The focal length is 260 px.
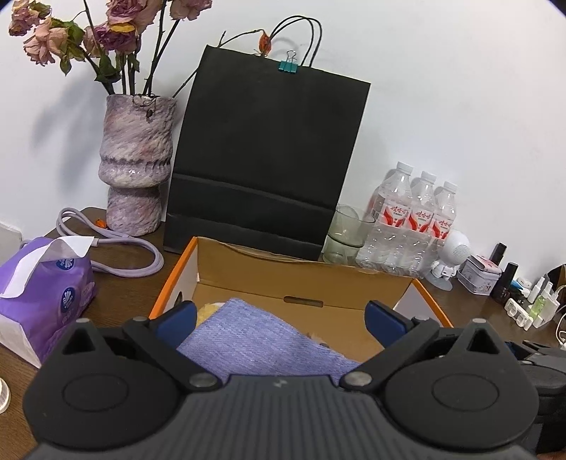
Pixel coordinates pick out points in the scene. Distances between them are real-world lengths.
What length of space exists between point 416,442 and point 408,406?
10 millimetres

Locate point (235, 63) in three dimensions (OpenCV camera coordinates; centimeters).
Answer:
(-6.6, -25.2, 31.8)

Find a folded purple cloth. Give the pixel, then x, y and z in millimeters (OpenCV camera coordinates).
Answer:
[258, 339], at (-20, 85, 210)

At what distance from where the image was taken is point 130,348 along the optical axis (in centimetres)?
7.7

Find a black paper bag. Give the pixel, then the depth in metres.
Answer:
(261, 159), 0.373 metres

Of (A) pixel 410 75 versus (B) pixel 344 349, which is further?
(A) pixel 410 75

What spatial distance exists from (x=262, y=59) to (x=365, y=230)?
0.364 meters

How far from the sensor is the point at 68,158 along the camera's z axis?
449mm

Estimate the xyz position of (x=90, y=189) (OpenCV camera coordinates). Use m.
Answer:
(-0.436, -0.111, 0.482)

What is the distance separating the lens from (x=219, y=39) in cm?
37.6

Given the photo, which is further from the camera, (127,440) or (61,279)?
(61,279)

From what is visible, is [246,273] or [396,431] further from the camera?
[246,273]

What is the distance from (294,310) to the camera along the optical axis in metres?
0.360

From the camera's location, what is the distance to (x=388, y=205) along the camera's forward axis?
0.470 m

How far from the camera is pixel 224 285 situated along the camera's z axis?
36.0cm

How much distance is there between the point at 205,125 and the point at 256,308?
26.4 cm

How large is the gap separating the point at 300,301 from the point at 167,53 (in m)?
0.504

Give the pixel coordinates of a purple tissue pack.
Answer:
[38, 293]

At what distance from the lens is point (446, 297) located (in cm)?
50.1

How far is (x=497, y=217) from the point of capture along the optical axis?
0.546m
